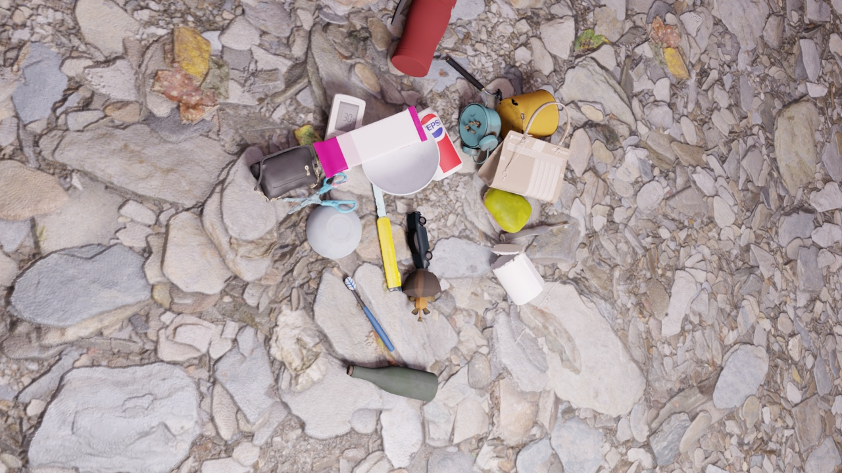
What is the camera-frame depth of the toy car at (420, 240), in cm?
116.7
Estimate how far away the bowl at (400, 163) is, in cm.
113.7
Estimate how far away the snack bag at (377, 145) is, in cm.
109.3
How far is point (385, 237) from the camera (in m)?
1.145
